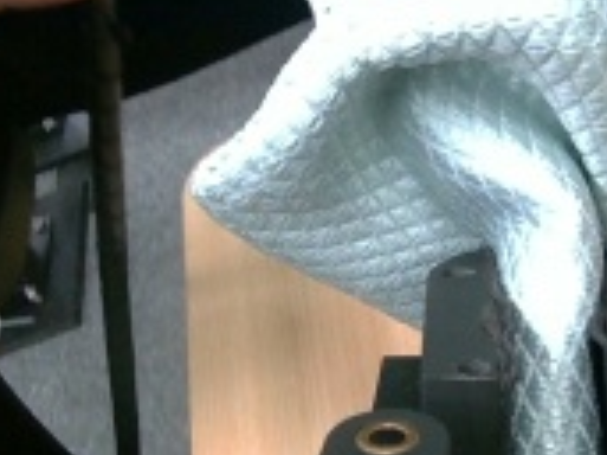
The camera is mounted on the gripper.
Tell me the distance from the viewpoint to the waffle-weave cloth @ (470, 72). About 8.8 cm.
Calculate the distance from the waffle-weave cloth @ (470, 72) to the surface at (19, 339). About 130.4 cm.
Which of the surface at (413, 446) and the surface at (264, 375) is at the front, depth-wise? The surface at (413, 446).
Let me know the depth of the surface at (260, 357). About 29.7 cm.
